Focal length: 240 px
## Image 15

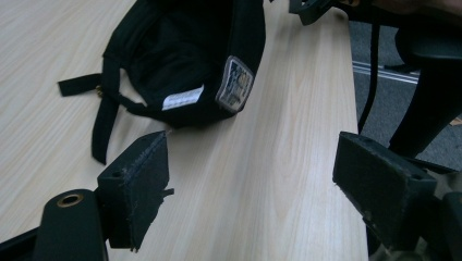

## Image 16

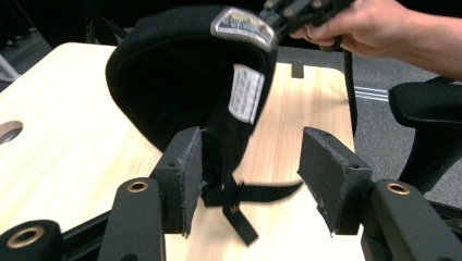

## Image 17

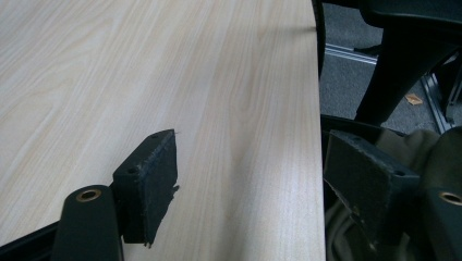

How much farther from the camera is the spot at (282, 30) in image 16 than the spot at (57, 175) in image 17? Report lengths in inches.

1.3 in.

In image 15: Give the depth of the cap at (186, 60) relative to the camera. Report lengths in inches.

11.3 in.

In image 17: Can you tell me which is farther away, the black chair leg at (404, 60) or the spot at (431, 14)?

The black chair leg at (404, 60).

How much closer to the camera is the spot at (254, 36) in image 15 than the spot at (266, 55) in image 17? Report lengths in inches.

2.6 in.

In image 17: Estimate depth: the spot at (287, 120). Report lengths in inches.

8.4 in.

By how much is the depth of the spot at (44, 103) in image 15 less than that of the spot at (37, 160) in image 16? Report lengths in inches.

2.8 in.

